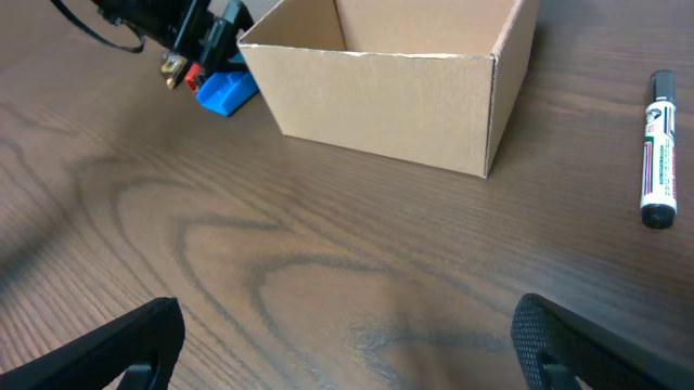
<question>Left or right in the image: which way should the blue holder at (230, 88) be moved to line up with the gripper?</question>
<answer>right</answer>
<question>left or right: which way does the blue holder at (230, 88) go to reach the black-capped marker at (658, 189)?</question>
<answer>right</answer>
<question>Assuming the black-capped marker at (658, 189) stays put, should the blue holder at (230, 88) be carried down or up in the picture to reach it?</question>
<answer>down</answer>
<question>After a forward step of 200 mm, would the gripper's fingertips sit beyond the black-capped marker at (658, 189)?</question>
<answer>Yes</answer>
